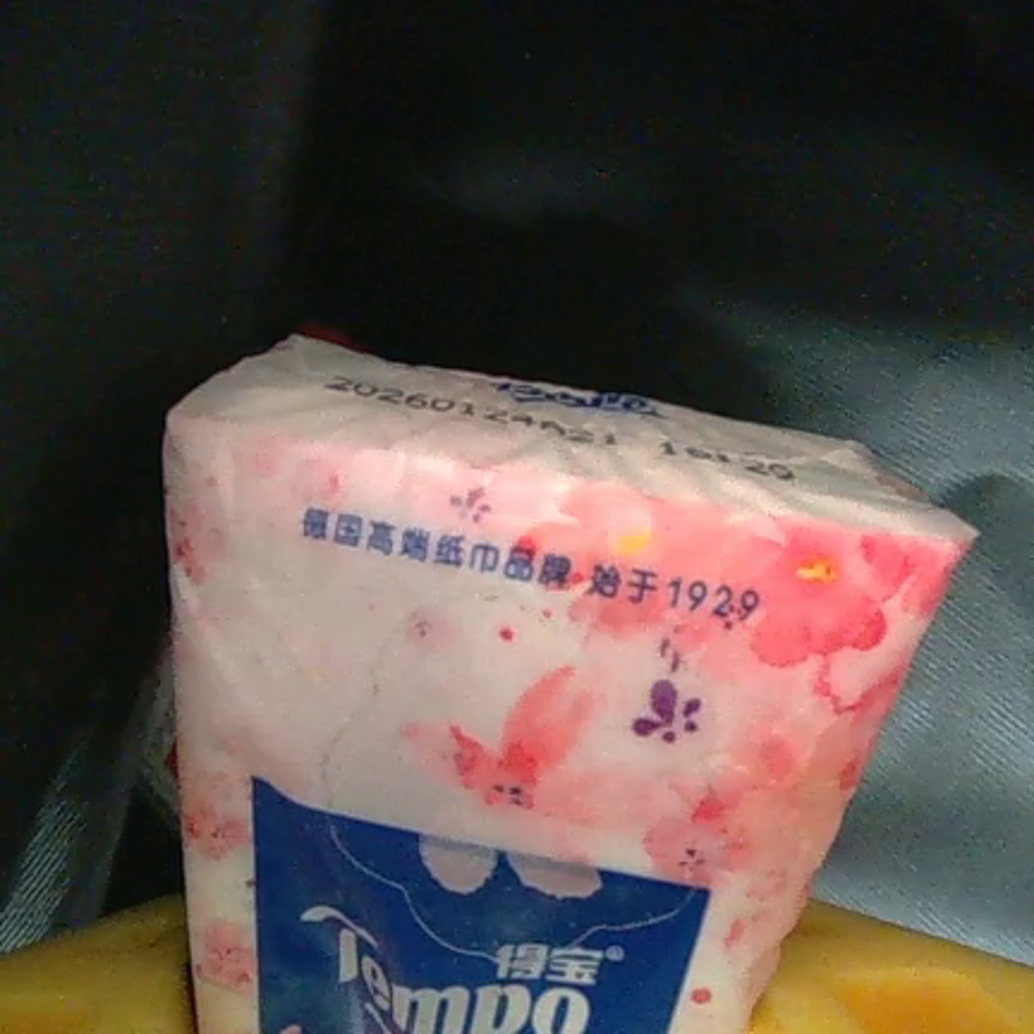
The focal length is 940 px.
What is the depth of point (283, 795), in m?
0.062
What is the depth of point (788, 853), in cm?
6.1
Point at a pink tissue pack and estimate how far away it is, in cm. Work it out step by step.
Location: (544, 659)
Edge pixels: (178, 743), (872, 743)
Apparent size = 872 - 178 = 694 px
Actual size ~ 4.5 cm
Depth = focal length * actual size / apparent size = 940 * 4.5 / 694 = 6.1 cm
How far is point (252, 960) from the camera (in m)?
0.065
